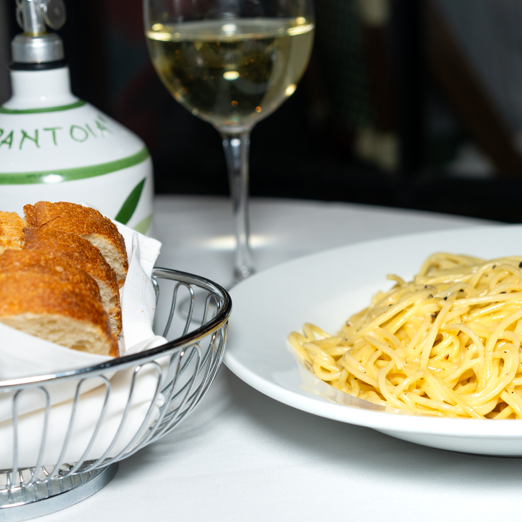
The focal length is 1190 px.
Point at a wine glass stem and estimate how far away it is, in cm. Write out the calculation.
Position in the image: (240, 198)
Endpoints: (235, 134), (244, 278)
Size in the image = sqrt((244 - 235)^2 + (278 - 134)^2) = 144 px
True size: about 7.3 cm
Distance from the camera = focal length * true size / size in the image = 1190 * 7.3 / 144 = 60.3 cm
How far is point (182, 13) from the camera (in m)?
0.56
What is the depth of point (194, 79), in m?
0.58
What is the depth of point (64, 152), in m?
0.50
